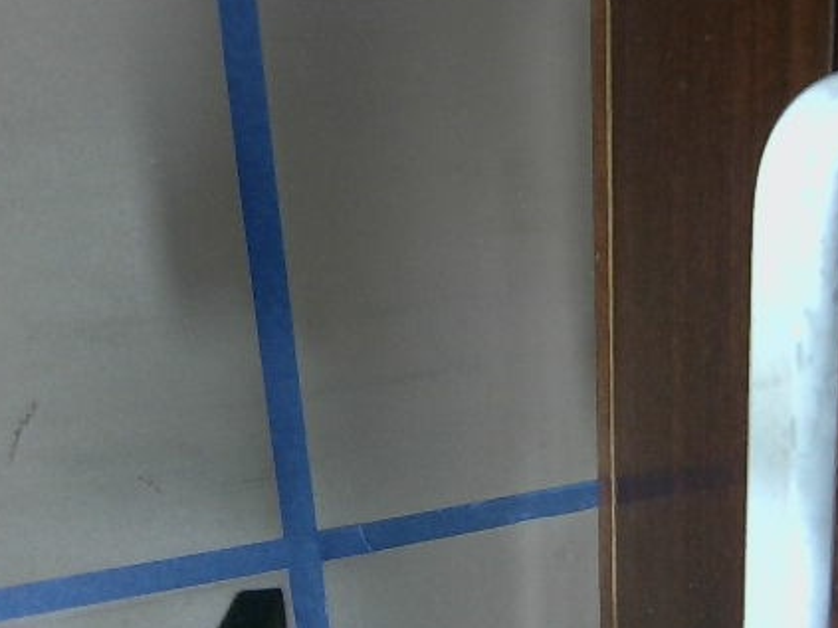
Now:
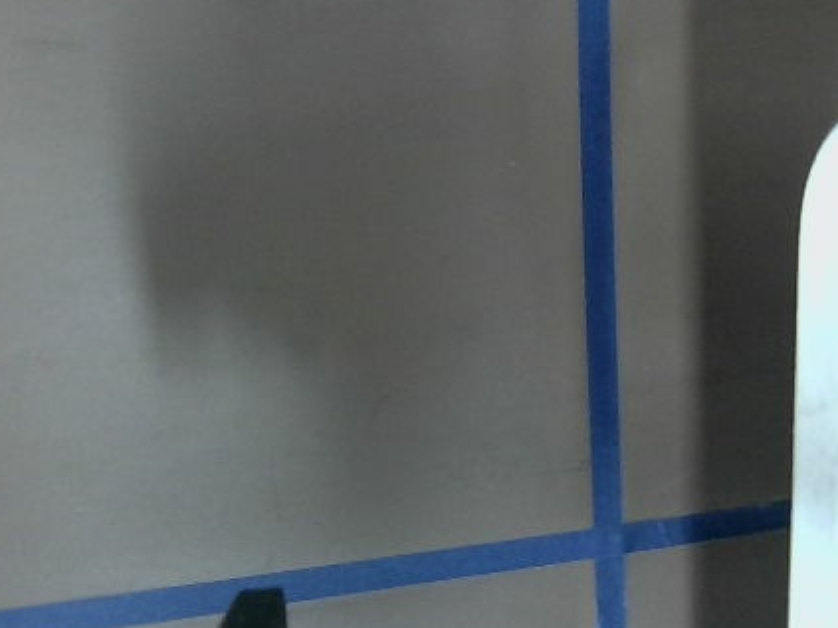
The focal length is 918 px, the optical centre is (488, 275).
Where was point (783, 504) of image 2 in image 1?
[494, 502]
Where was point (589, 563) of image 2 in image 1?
[282, 573]
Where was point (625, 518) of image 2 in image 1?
[319, 525]
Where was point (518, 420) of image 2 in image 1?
[186, 432]
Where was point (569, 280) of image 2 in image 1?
[233, 281]
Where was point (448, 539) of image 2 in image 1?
[117, 558]
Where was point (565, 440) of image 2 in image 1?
[243, 450]
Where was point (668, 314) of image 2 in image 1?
[351, 312]
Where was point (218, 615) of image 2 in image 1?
out of view
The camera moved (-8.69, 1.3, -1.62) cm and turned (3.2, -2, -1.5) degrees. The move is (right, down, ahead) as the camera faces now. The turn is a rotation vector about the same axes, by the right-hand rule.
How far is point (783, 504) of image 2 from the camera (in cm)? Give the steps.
Same point in image 1: (494, 502)
Lens distortion: small
Without the rotation = (494, 502) rotated by (-3.2, 2, 1.5) degrees = (520, 558)
Disparity in x = 520 - 783 = -263 px
Pixels from centre = 520 - 488 = 32 px
Depth = (focal length * move right - pixels from centre * move ahead) / disparity = (918 * (-8.69) - 32 * (-1.62)) / (-263) = (-7977.42 - (-51.84)) / (-263) = -7925.58 / (-263) = 30.1 cm
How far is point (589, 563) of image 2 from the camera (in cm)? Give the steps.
Same point in image 1: (282, 573)
Lens distortion: small
Without the rotation = (282, 573) rotated by (-3.2, 2, 1.5) degrees = (303, 623)
Disparity in x = 303 - 589 = -286 px
Pixels from centre = 303 - 488 = -185 px
Depth = (focal length * move right - pixels from centre * move ahead) / disparity = (918 * (-8.69) - (-185) * (-1.62)) / (-286) = (-7977.42 - 299.7) / (-286) = -8277.12 / (-286) = 28.9 cm
